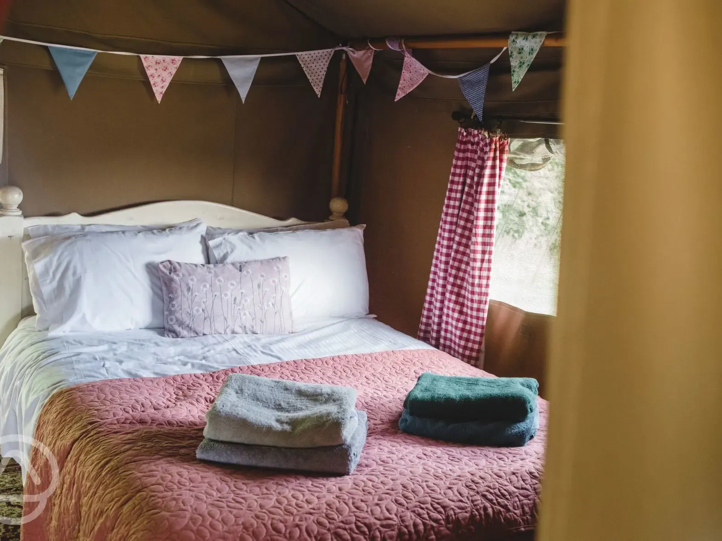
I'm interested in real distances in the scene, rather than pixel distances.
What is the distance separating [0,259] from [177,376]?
1.02 metres

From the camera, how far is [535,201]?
2.79 m

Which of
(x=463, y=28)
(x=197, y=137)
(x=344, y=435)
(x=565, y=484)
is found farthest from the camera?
(x=197, y=137)

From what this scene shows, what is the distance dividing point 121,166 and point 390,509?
6.84 ft

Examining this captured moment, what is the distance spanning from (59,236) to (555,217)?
72.6 inches

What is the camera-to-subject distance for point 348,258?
3257 millimetres

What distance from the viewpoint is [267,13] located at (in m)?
3.33

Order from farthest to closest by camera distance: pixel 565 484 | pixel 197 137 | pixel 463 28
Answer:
1. pixel 197 137
2. pixel 463 28
3. pixel 565 484

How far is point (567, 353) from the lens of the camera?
67 cm

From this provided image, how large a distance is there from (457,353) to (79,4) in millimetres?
2042

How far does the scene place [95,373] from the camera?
90.9 inches

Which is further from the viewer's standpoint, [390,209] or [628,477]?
[390,209]

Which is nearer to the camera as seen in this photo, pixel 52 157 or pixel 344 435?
pixel 344 435

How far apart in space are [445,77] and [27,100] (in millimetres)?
1649

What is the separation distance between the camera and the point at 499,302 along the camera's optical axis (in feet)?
9.73

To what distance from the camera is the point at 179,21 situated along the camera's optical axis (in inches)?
123

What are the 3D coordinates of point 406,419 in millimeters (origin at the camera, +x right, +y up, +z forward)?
(125, -407, 2035)

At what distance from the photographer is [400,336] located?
3.03m

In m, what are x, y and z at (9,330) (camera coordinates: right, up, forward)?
(-1.37, -0.23, 2.87)

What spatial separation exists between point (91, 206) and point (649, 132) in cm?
278

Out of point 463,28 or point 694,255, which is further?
point 463,28

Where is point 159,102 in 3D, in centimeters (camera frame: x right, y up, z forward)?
(-85, 71, 314)

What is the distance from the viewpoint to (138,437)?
73.2 inches
